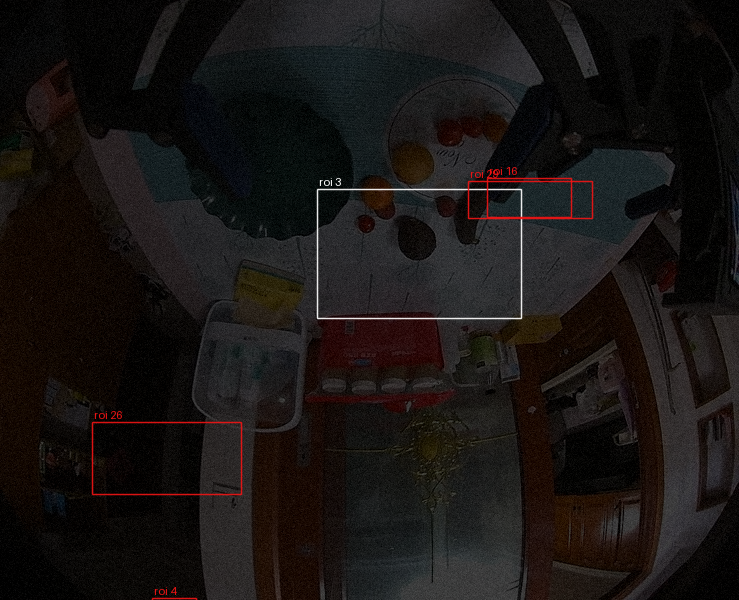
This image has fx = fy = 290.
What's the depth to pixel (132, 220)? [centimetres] Its depth is about 40.6cm.
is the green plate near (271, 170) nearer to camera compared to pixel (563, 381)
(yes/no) yes
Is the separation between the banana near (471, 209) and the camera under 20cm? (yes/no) no
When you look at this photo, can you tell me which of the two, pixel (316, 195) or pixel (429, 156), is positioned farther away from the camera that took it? Pixel (316, 195) is farther.
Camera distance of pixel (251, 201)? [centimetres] Roughly 39.9cm from the viewpoint.
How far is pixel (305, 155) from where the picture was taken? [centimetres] I'd say 34.2cm.
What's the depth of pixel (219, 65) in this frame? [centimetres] I'd say 22.5cm.
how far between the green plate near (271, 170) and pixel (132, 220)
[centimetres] ~33.9cm
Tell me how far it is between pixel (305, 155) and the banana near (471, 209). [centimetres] Approximately 24.9cm.
